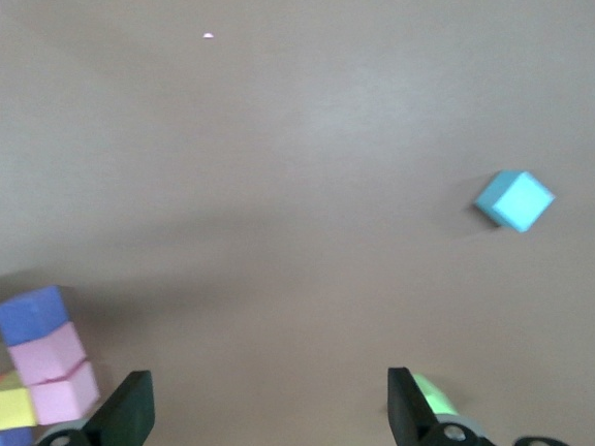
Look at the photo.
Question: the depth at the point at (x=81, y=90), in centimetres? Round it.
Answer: Somewhere near 55 cm.

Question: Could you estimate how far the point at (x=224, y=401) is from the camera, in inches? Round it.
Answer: 25 in, roughly.

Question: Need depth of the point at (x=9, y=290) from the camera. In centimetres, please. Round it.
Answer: I'd estimate 60 cm.

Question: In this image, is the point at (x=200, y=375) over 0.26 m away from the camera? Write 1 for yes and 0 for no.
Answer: 1

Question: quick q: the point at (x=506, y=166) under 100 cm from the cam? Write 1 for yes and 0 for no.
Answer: 1

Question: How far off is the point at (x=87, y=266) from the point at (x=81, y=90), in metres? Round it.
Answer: I'd say 0.25 m.

